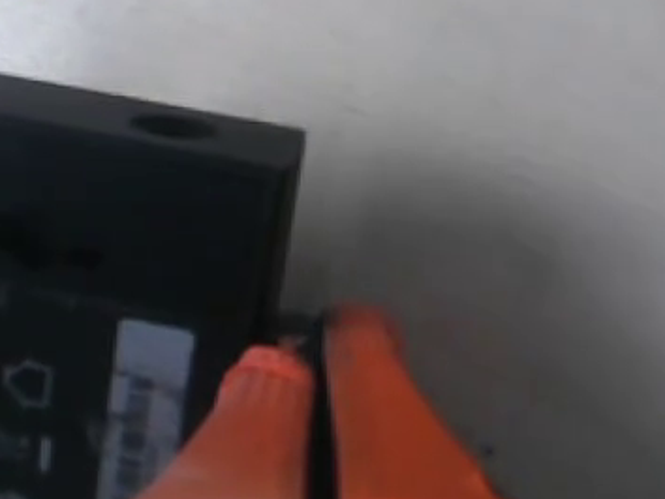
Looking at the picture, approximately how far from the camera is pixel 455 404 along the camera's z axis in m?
0.145

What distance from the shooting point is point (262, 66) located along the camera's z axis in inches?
6.03

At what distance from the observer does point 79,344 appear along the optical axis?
0.359 ft

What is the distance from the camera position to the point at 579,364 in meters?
0.138

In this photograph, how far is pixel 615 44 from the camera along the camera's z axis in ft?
0.434

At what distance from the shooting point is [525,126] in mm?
138

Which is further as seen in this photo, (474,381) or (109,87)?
(109,87)

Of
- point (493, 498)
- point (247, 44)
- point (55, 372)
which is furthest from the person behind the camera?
point (247, 44)

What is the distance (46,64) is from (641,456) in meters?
0.120

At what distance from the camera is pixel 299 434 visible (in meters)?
0.089

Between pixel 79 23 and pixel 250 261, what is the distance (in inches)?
3.28

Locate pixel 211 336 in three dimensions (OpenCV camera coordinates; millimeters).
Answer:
(-14, 10, 107)

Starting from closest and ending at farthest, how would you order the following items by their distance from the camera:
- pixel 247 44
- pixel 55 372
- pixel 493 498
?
pixel 493 498 < pixel 55 372 < pixel 247 44

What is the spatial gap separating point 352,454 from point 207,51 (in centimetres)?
9.2

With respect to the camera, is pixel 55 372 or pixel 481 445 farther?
pixel 481 445

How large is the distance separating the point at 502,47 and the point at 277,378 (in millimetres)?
67

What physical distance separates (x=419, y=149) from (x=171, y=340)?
55 millimetres

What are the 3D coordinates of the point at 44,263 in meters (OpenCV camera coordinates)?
(-0.033, 0.002, 0.108)

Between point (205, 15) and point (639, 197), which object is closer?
point (639, 197)

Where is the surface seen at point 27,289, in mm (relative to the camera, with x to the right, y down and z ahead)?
(-35, 5, 109)

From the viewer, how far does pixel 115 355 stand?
10.9 cm

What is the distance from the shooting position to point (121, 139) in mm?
103

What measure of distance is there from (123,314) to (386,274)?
51mm
